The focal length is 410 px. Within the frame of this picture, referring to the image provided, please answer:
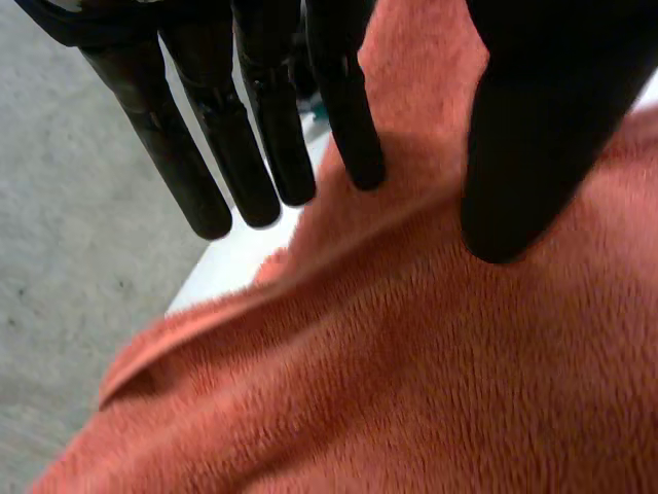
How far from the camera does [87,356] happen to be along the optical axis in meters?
0.54

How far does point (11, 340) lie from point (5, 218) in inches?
6.24

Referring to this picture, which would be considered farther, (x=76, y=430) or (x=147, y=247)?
(x=147, y=247)

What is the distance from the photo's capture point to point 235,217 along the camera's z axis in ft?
2.22

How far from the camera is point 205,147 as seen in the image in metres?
0.76

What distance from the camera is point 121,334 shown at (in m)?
0.57

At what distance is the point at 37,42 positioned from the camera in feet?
2.01

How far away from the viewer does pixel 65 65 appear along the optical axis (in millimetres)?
631

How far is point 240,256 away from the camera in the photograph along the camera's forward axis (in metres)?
0.49

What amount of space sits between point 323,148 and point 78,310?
0.40m

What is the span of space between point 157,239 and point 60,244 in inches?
5.33

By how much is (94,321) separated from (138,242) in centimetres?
13.5

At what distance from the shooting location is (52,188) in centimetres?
56.9

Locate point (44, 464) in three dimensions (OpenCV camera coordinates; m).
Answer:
(-0.341, 0.256, 0.479)

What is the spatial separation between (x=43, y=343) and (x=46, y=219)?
0.553 ft

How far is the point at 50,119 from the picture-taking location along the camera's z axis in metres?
0.59

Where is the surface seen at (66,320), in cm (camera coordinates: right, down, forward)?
(-35.2, 9.4, 53.5)

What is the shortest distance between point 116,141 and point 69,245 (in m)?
0.19

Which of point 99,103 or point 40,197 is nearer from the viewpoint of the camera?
point 40,197

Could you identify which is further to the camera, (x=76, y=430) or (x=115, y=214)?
(x=115, y=214)

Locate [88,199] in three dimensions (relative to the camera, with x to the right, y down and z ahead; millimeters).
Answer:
(-359, -77, 598)
